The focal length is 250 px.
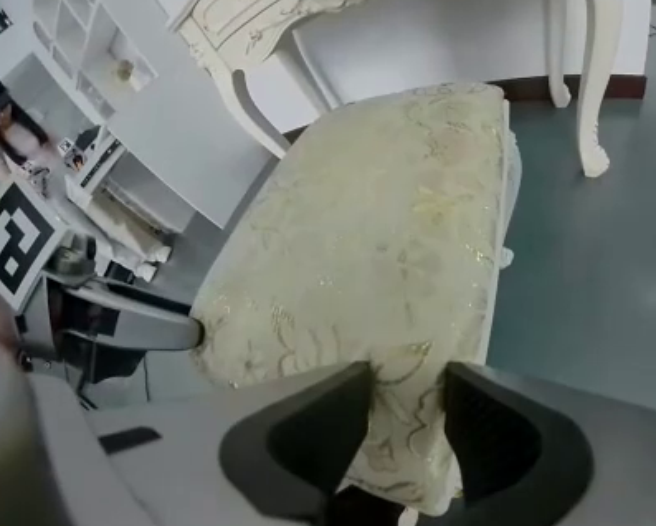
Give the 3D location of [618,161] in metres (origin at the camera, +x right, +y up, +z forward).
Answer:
(0.793, 0.284, 0.361)

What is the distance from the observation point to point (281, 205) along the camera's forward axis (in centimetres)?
22.9

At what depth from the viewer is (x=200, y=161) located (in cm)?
124.7

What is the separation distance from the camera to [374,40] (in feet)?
2.452

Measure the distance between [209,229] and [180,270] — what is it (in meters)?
0.290

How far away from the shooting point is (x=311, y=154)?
0.250m

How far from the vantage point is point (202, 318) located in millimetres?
236

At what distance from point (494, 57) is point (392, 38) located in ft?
1.280

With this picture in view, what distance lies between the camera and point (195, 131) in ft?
3.921

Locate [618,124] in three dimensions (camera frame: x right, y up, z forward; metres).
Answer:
(0.902, 0.450, 0.380)

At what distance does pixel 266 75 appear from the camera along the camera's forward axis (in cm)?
110.5

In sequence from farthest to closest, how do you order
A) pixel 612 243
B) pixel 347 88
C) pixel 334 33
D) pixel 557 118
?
pixel 347 88 → pixel 334 33 → pixel 557 118 → pixel 612 243

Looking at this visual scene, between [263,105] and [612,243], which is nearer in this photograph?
[612,243]

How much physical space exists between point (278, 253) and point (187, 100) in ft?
4.621

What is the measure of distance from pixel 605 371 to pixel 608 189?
473mm

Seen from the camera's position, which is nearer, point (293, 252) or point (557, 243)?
point (293, 252)

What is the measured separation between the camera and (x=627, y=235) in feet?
1.013

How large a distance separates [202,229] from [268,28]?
51.97 inches

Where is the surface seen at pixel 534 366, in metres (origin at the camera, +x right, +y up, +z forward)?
(0.382, -0.216, 0.362)

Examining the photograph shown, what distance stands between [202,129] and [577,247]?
5.336 ft

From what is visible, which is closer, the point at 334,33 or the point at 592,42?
the point at 592,42

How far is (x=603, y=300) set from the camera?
0.312 m

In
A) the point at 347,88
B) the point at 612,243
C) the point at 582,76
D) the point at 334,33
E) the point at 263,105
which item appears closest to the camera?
the point at 582,76
